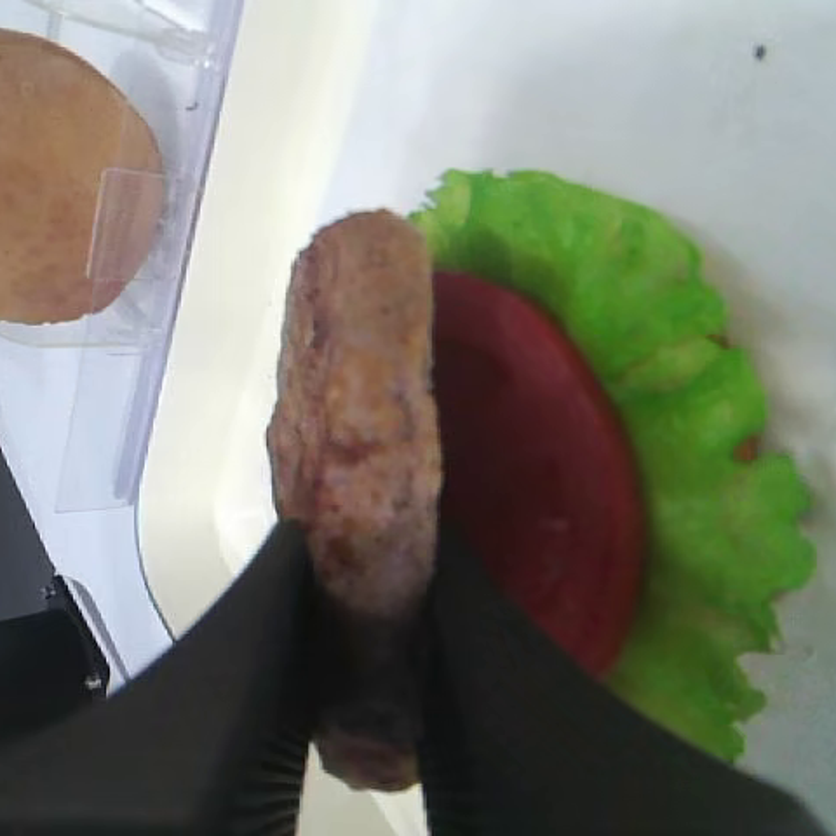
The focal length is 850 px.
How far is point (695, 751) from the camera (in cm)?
6.6
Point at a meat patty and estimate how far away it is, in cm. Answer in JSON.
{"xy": [354, 443], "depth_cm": 9.9}
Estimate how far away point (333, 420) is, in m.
0.101
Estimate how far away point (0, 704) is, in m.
0.434
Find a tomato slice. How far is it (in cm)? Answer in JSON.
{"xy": [542, 495], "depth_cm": 13.4}
